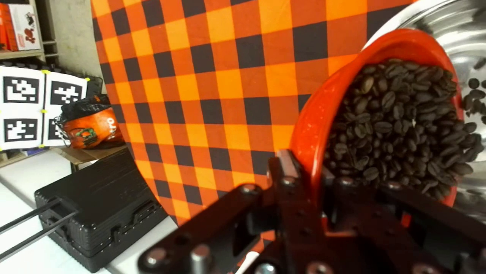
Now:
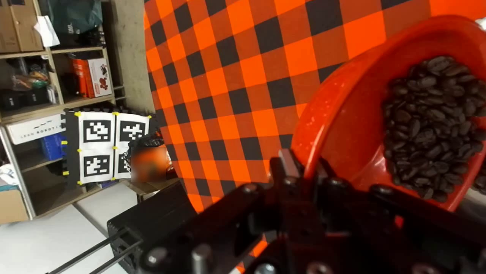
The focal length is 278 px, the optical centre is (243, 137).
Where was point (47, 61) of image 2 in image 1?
out of view
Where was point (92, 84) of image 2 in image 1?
[14, 34]
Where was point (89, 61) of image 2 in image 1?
[11, 7]
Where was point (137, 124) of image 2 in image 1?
[72, 86]
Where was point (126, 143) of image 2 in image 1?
[58, 106]
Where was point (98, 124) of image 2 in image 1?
[23, 82]
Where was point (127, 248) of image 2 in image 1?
[59, 220]
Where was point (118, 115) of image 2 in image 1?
[49, 74]
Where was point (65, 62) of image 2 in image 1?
out of view
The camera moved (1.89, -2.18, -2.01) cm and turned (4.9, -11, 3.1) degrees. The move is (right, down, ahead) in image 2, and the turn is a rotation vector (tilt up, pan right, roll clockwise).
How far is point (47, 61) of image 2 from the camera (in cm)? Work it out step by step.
Same point in image 1: out of view, so can't triangulate
Depth by eye ≈ 190.9 cm
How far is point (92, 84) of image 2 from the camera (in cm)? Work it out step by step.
Same point in image 1: (14, 34)
Lens distortion: small
With the camera's turn undone = (14, 34) rotated by (-4.9, 11, -3.1) degrees = (92, 80)
Disparity in y = 80 − 84 = -4 px, too small to triangulate
Depth by eye ≈ 203.7 cm
